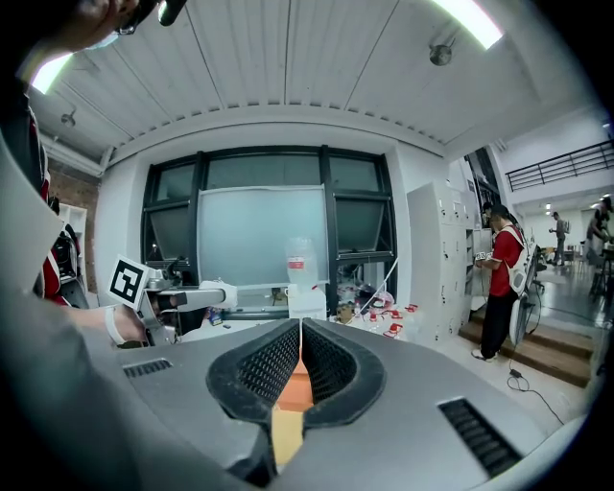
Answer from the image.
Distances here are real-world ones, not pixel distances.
What distance separates pixel (429, 199) from pixel (376, 199)? A rough figure will do.

It's about 2 feet.

What distance separates pixel (215, 152) from pixel (379, 154)? A rough figure will do.

It's about 8 feet.

What distance separates pixel (366, 131) from pixel (311, 308)? A rough figure will do.

It's about 7 feet.

Distance of pixel (215, 152) from the lens? A rough figure will do.

I'd estimate 5 feet.

From this vantage point, how far off is pixel (187, 237)? A rough figure will do.

Roughly 5 feet from the viewpoint.

Distance of pixel (379, 154) from the lens? A rough figure will do.

Looks like 6 feet.

Guess how far pixel (311, 308) is from the lens. A rough figure will do.

Somewhere near 4 feet.

Of pixel (429, 199) and pixel (376, 199), which lies nearer to the camera?

That's pixel (429, 199).

